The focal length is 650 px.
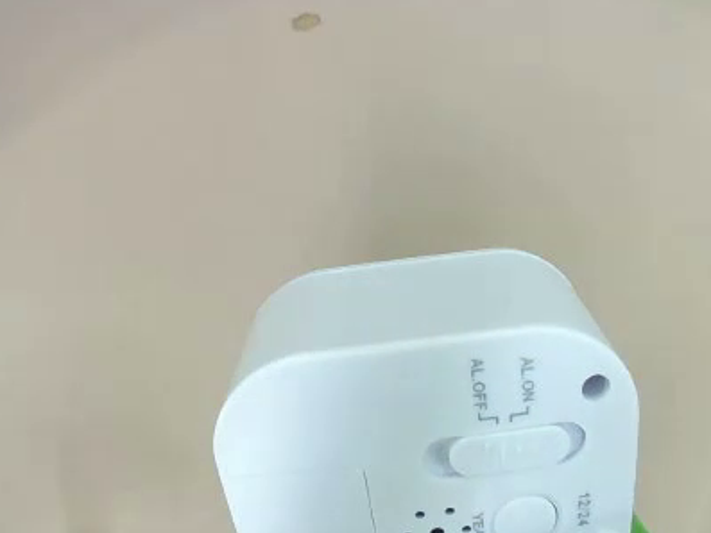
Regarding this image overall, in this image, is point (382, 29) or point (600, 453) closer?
point (600, 453)

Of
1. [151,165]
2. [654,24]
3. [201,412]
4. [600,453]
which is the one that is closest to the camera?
[600,453]

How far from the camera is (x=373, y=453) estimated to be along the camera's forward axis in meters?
0.10

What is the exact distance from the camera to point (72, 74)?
37.5 cm

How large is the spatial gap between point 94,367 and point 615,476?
0.39m

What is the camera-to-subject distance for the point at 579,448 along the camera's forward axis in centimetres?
9.5

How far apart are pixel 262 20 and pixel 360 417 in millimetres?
312

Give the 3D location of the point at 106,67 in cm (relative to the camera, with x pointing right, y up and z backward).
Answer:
(-15.4, 12.6, -37.1)

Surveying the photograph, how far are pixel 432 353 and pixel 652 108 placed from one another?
0.31m

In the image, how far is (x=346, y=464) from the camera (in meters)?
0.10

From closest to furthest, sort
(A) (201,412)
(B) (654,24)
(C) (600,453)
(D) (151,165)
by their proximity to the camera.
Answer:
(C) (600,453) < (B) (654,24) < (D) (151,165) < (A) (201,412)

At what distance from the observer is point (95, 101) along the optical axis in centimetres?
37.7

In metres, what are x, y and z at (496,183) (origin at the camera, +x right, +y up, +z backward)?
(0.078, 0.047, -0.355)

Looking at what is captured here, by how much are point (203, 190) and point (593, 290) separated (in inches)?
9.32

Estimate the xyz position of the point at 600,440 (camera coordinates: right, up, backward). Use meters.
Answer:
(0.039, -0.027, -0.094)

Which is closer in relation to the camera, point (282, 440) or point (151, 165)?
point (282, 440)

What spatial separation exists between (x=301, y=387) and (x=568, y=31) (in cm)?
30.9

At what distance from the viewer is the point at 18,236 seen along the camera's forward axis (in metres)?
0.40

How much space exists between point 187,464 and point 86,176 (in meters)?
0.20

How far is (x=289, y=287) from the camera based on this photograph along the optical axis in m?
0.12

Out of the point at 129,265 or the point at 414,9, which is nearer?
the point at 414,9

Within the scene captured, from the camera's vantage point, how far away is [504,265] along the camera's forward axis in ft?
0.38

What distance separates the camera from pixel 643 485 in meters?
0.38
